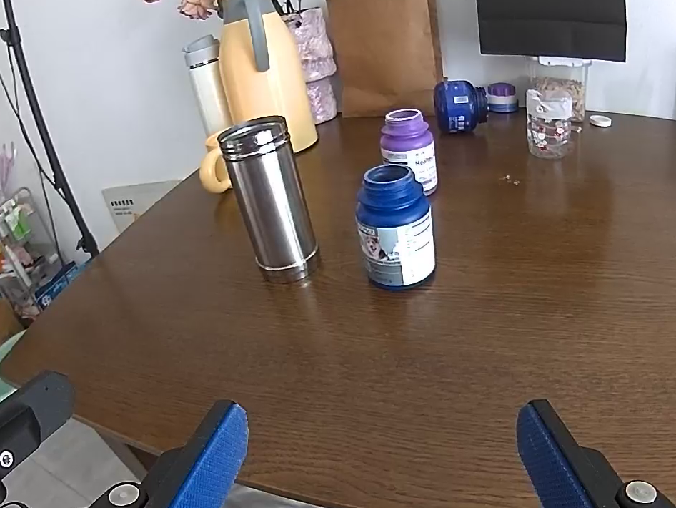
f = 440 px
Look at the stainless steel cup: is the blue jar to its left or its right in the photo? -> right
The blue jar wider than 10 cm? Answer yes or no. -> no
